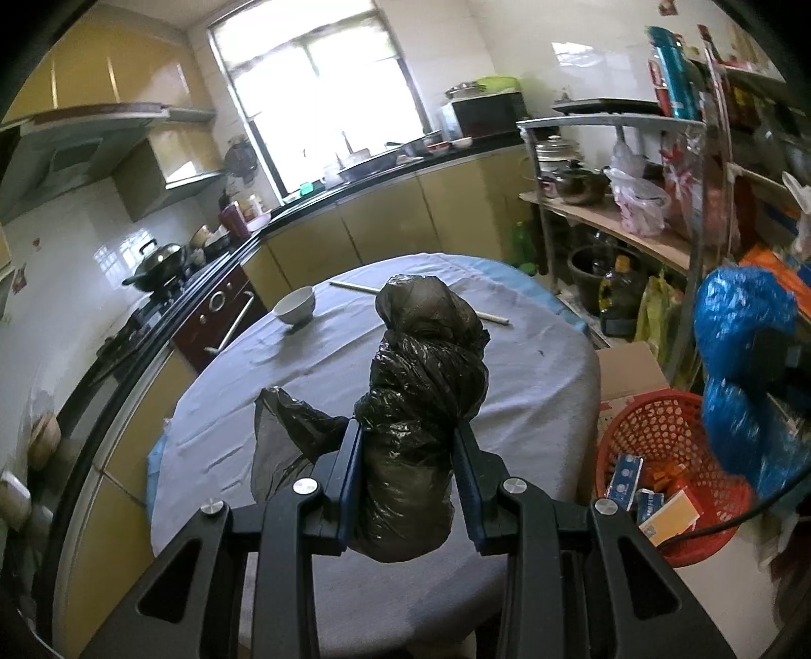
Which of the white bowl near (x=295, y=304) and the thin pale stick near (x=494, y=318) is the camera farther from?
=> white bowl
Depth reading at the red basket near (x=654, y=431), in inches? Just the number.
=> 13.4
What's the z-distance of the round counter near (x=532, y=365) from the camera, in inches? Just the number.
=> 15.0
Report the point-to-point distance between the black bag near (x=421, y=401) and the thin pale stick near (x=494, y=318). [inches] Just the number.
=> 15.7
